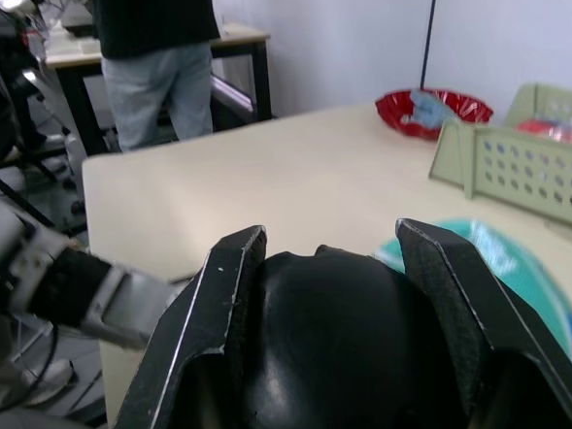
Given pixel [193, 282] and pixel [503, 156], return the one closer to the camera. pixel [193, 282]
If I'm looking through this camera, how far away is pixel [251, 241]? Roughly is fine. 0.09 m
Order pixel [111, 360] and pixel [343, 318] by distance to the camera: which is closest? pixel [343, 318]
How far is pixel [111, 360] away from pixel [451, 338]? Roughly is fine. 0.39 m
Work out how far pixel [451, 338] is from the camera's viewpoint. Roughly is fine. 0.07 m
